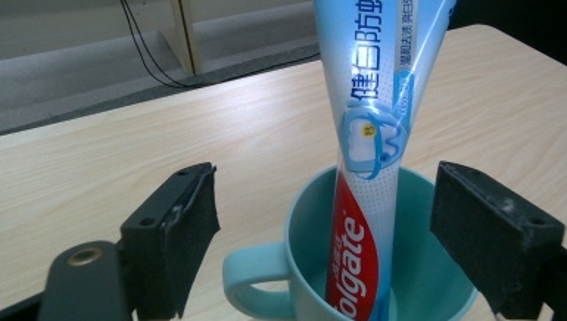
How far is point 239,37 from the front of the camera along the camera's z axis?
1.77 meters

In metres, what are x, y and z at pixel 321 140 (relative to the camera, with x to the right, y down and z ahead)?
(0.039, -0.020, 0.323)

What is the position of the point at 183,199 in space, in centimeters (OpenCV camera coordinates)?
(-2.4, 0.9, 7.8)

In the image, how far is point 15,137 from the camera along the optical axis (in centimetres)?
31.1

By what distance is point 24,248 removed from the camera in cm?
23.8

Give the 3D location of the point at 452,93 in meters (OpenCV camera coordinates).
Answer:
(0.207, -0.082, 0.384)

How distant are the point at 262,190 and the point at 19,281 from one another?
0.18m

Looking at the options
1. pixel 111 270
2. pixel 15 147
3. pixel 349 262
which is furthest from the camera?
pixel 15 147

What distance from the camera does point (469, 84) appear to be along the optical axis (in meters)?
0.40

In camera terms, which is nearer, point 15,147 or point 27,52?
point 15,147

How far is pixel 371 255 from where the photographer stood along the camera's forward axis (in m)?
0.14

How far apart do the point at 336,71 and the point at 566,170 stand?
320 mm

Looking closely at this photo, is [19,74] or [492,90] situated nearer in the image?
[492,90]

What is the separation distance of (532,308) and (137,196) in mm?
270

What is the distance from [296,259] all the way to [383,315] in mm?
50

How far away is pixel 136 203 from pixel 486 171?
0.32m

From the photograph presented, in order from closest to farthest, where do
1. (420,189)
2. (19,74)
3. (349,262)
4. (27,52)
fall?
(349,262), (420,189), (27,52), (19,74)

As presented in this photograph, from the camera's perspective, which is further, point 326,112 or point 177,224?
point 326,112

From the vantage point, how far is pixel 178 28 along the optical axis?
1.39 metres

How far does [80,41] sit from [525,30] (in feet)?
4.57

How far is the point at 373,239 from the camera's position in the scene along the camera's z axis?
0.443 feet

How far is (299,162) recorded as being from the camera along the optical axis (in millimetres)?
302

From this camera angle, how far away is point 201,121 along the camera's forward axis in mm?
336
